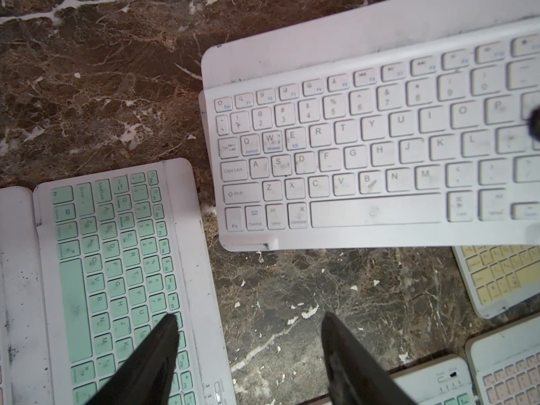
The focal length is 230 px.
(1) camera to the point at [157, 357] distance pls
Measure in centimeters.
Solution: 7.3 centimeters
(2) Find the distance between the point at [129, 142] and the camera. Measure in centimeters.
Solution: 22.8 centimeters
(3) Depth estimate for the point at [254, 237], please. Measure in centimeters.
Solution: 18.5 centimeters
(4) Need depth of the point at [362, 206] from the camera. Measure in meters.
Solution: 0.169 meters
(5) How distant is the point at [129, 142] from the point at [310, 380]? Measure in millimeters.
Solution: 299 millimeters
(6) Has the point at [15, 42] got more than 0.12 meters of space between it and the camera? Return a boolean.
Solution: true
